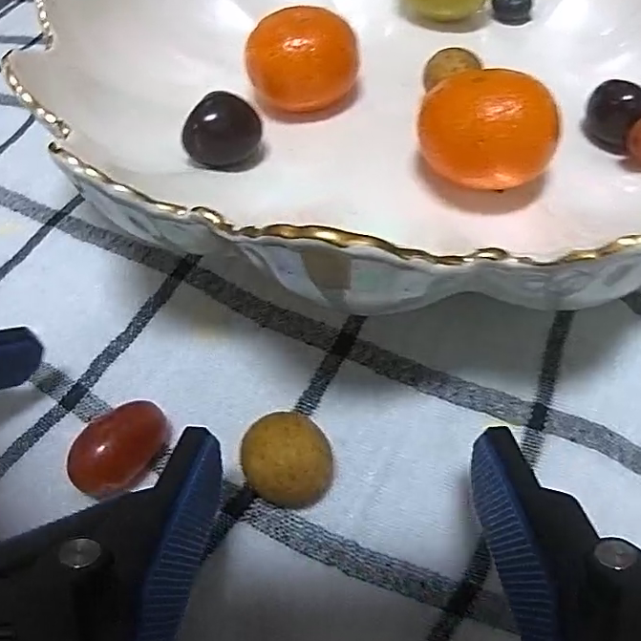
Query: To increase the gap between the red fruit near (117,443) and the small round yellow-brown fruit near (287,452) by moving only the red fruit near (117,443), do I sweep it right or left in the image?
Result: left
Query: A person stands across from the camera looking straight at it. To that person, is the small round yellow-brown fruit near (287,452) on the left or right side of the red fruit near (117,443)?
Result: left
